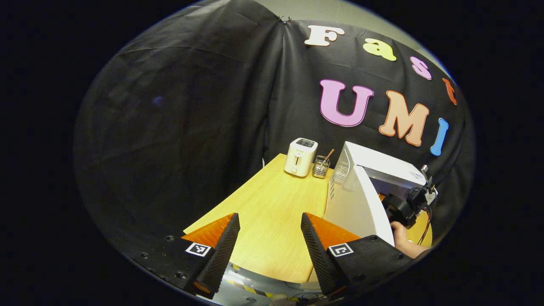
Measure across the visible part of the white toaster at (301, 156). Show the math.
True span ≈ 12.5 cm
Edge pixels: (287, 153), (312, 160)
Span in the image = √((312 − 287)² + (160 − 153)²) = 26 px
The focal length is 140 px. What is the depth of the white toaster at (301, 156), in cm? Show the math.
Depth = focal length × true span ÷ span in the image = 140 × 12.5 ÷ 26 = 67.3 cm
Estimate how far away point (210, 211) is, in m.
0.358
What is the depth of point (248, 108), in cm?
72.9
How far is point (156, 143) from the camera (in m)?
0.312
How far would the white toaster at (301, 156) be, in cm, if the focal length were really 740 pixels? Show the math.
Depth = focal length × true span ÷ span in the image = 740 × 12.5 ÷ 26 = 355.8 cm
